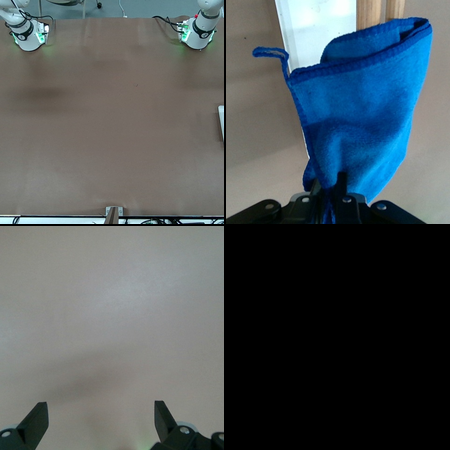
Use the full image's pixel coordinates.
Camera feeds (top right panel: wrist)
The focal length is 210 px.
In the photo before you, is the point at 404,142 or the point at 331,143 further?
the point at 404,142

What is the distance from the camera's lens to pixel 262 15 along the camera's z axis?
0.22m

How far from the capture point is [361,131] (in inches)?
5.74

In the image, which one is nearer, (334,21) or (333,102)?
(333,102)

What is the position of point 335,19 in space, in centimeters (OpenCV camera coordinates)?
(-0.3, -11.1, 24.9)

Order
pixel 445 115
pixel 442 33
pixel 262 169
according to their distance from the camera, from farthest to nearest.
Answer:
pixel 445 115, pixel 442 33, pixel 262 169

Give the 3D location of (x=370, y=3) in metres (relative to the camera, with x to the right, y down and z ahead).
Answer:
(0.019, -0.064, 0.121)

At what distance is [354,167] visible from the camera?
148 millimetres

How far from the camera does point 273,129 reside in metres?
0.29

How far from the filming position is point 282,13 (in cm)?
22.4

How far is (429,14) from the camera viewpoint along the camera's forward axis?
306 mm

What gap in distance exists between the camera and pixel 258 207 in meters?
0.11

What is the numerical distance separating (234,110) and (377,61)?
20.1cm

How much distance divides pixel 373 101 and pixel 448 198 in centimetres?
67.1

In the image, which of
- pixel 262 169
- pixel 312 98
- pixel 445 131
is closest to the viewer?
pixel 312 98

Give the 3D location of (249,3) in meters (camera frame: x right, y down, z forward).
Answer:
(-0.090, -0.111, 0.214)

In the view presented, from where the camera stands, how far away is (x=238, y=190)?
1.020ft

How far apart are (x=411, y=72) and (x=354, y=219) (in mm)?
99

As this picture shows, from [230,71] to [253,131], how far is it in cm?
8.5

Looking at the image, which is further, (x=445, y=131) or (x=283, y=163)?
(x=445, y=131)

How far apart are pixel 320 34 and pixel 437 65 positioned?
22.6cm

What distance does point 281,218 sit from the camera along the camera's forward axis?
0.361ft
